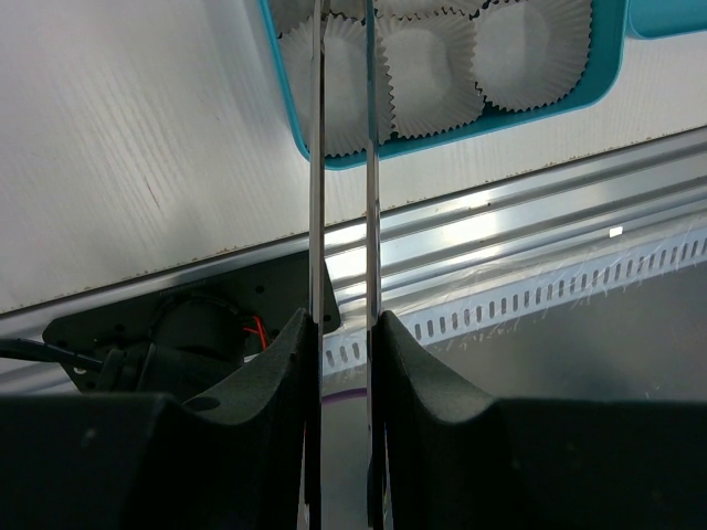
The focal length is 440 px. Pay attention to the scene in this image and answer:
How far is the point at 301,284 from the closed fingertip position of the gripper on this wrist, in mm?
176

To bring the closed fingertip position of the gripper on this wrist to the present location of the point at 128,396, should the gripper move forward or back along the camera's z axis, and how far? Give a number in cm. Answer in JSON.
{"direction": "back", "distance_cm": 11.5}

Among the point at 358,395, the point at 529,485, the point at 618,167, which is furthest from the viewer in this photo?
the point at 358,395

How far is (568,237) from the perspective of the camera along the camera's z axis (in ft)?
1.16

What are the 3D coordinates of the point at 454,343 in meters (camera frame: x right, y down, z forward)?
(0.088, 0.067, 0.381)

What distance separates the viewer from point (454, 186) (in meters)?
0.31

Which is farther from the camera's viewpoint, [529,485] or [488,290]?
[488,290]

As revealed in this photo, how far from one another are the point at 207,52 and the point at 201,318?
159mm

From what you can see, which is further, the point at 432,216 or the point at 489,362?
the point at 489,362

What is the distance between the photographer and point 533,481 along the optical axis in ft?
0.10

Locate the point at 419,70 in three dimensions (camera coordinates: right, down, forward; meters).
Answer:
(0.037, -0.113, 0.247)

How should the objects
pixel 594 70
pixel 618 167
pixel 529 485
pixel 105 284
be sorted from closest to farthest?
pixel 529 485, pixel 594 70, pixel 105 284, pixel 618 167

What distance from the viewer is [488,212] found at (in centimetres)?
32.9

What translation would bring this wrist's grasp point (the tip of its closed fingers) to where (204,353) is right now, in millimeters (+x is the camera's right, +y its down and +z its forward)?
(-83, 32, 101)

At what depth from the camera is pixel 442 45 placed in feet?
0.80

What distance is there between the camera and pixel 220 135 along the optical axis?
0.867 ft

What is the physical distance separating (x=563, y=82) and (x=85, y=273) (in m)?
0.33

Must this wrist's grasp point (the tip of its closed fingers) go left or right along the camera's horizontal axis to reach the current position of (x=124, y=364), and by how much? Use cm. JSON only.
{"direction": "left", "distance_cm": 10.7}

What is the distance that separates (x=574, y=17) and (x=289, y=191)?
20.0cm

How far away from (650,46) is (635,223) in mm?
137

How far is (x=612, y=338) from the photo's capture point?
421mm

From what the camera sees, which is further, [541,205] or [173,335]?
[541,205]

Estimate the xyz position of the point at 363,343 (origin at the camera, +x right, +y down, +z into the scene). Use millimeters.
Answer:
(8, 63, 360)

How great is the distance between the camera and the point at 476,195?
0.32m

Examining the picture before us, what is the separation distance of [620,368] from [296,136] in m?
0.41

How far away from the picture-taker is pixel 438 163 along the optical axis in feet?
0.99

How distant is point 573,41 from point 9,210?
0.35 m
